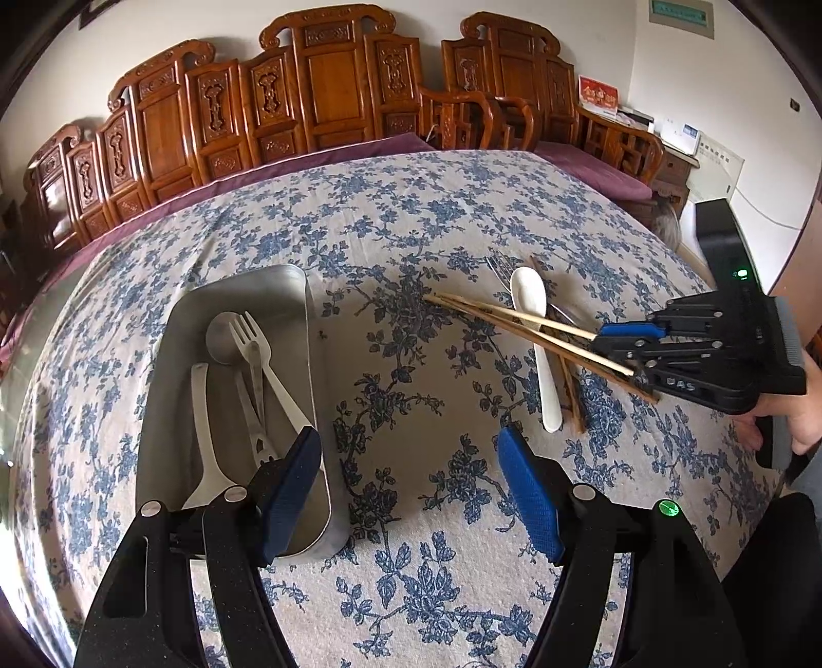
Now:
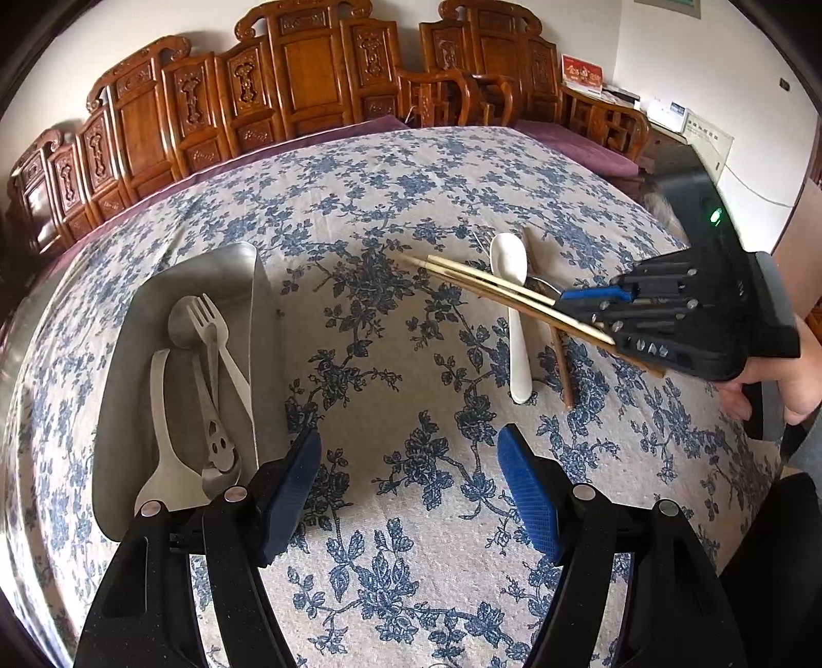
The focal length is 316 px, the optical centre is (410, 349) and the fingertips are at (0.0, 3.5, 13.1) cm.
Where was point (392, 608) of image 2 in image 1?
[434, 612]
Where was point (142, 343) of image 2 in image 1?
[180, 356]
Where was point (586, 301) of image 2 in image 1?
[622, 338]
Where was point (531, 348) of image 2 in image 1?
[557, 378]
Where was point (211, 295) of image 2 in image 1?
[253, 313]
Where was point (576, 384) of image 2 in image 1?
[597, 411]
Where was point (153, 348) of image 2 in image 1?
[190, 361]
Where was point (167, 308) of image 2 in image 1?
[205, 322]
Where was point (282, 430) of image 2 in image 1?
[332, 449]
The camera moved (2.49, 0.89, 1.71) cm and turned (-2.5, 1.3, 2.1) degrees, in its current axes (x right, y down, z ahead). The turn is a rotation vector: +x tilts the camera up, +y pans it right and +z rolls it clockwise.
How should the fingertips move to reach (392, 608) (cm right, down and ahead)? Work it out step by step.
Match in image 1: (434, 612)
Lens distortion: too large to triangulate
Depth ≈ 11.9 cm
Right of the camera ≈ -0.9 cm
Down from the camera ≈ 12.9 cm
From the fingertips = (right, down, depth) - fingertips = (-0.9, 12.9, 11.9) - (0.0, 3.5, 13.1) = (-0.9, 9.4, -1.2) cm
Between the fingers? no
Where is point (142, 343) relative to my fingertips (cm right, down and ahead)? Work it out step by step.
Match in image 1: (180, 356)
Lens distortion: too large to triangulate
Depth ≈ 18.5 cm
Right of the camera ≈ -21.5 cm
Down from the camera ≈ -0.5 cm
From the fingertips = (right, down, depth) - fingertips = (-21.5, -0.5, 18.5) - (0.0, 3.5, 13.1) = (-21.5, -4.0, 5.4) cm
Between the fingers? no
